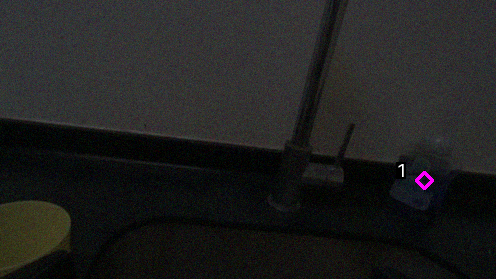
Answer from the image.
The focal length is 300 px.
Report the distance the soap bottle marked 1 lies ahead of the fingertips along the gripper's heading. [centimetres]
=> 26.3cm
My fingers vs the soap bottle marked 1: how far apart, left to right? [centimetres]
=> 24.6cm to the right
